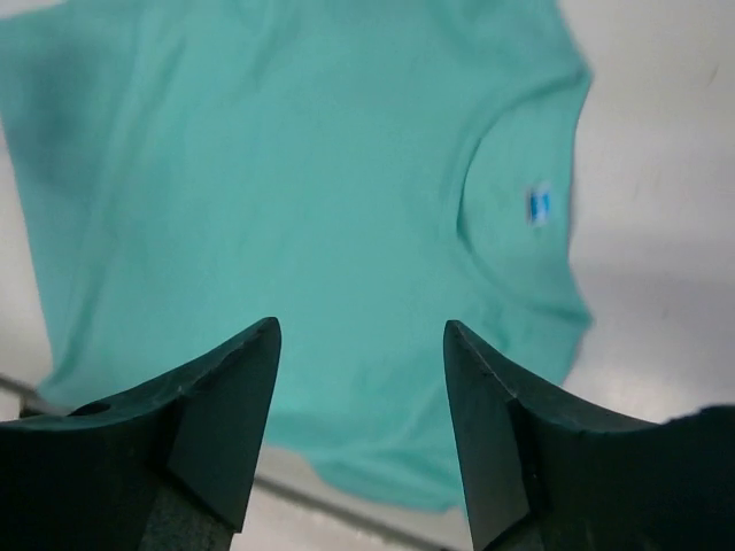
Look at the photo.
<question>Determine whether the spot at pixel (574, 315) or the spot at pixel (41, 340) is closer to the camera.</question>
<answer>the spot at pixel (574, 315)</answer>
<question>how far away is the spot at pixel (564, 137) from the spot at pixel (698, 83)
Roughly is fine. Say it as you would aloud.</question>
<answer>eight centimetres</answer>
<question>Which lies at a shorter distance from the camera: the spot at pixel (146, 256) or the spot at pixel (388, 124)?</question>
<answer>the spot at pixel (388, 124)</answer>
